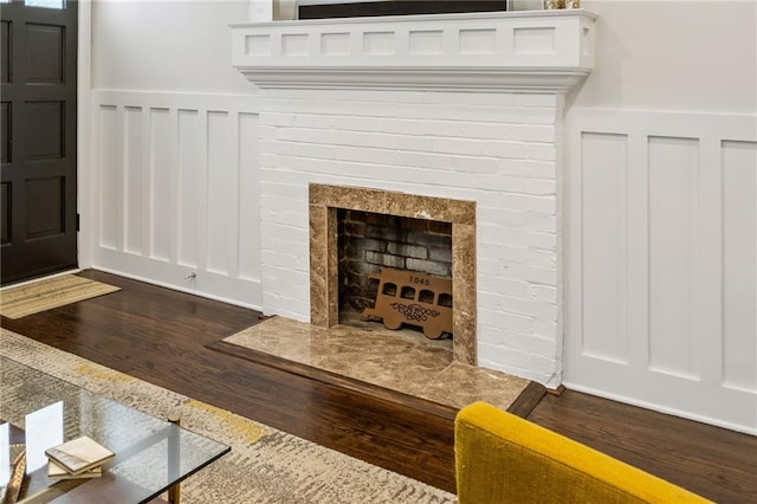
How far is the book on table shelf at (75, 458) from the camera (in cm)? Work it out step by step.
Edge pixels: (53, 467), (106, 447)
Physical size ≈ 13.7 cm
Size in pixels = √((106 − 53)² + (467 − 447)²) = 57 px
Focal length ≈ 710 px
Distance = focal length × physical size / size in pixels = 710 × 13.7 / 57 = 170.6 cm
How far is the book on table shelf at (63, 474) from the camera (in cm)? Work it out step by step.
Edge pixels: (47, 470), (102, 475)
Physical size ≈ 13.1 cm
Size in pixels = √((102 − 47)² + (475 − 470)²) = 55 px
Distance = focal length × physical size / size in pixels = 710 × 13.1 / 55 = 169.1 cm
